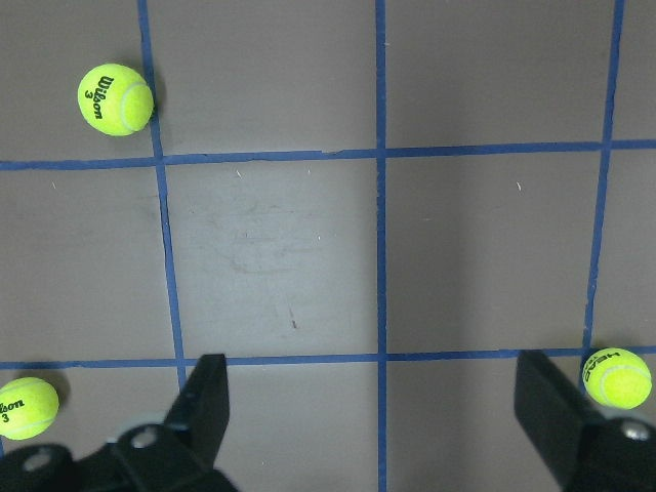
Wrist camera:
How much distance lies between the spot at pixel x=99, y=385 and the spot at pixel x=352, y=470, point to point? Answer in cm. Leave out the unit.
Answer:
32.4
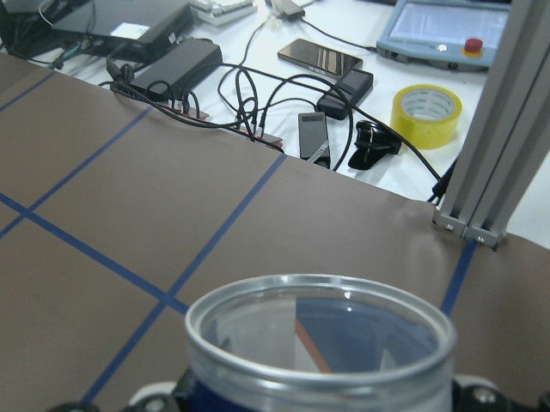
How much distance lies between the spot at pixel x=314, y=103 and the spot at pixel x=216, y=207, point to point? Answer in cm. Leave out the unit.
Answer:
31.0
